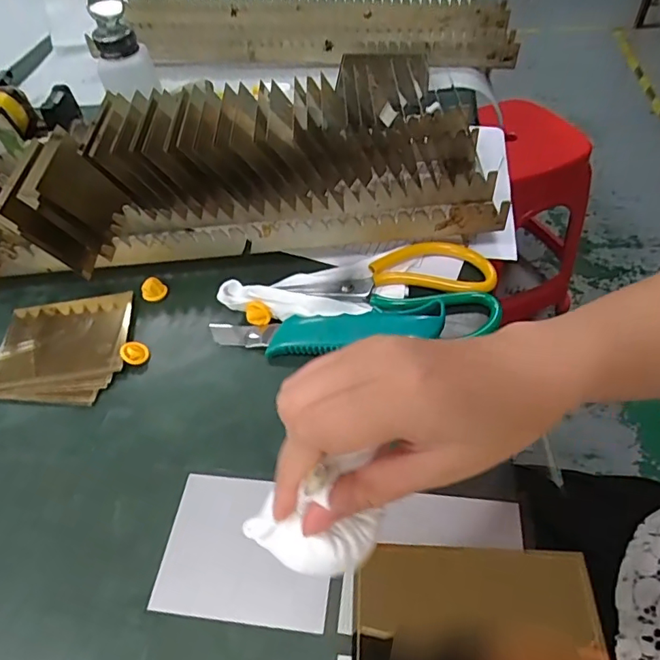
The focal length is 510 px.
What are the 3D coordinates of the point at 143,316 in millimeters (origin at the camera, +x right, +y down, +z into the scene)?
(-156, -12, 421)

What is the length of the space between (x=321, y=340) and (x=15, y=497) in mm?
225

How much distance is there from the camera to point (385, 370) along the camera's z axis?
0.661 ft

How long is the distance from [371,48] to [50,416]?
21.21 inches

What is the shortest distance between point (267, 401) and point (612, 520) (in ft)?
0.956

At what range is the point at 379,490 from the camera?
20.6cm

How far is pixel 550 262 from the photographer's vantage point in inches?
54.27

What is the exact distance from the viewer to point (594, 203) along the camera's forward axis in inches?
56.89

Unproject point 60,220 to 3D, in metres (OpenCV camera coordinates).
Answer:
(-0.229, -0.093, 0.430)

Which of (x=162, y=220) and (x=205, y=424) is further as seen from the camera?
(x=162, y=220)

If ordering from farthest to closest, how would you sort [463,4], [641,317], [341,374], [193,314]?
[463,4] → [193,314] → [641,317] → [341,374]

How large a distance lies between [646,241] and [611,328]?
1.361 m

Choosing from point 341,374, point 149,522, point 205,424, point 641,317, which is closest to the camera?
point 341,374

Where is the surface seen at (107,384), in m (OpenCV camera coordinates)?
(-0.165, 0.041, 0.377)

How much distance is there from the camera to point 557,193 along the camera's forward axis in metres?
1.023

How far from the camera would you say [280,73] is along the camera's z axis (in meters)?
0.654

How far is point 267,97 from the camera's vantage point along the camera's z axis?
0.444 meters

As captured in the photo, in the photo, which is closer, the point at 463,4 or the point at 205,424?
the point at 205,424

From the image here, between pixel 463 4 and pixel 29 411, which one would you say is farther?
pixel 463 4

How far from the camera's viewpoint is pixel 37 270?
0.432 metres

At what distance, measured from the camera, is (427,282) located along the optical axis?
409 mm

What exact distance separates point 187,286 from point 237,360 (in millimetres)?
103

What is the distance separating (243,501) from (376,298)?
0.598ft
